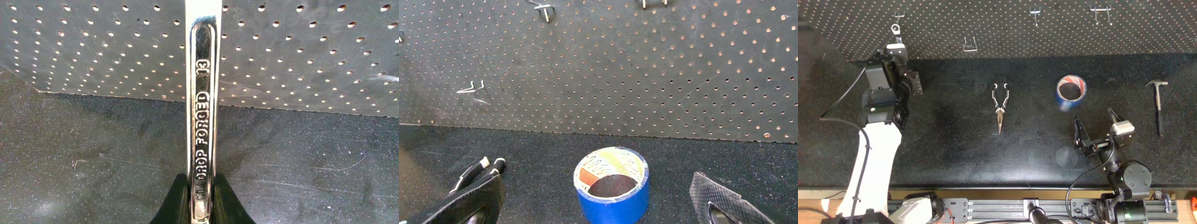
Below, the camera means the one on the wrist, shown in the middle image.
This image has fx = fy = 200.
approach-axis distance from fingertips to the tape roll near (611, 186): 11.2 cm
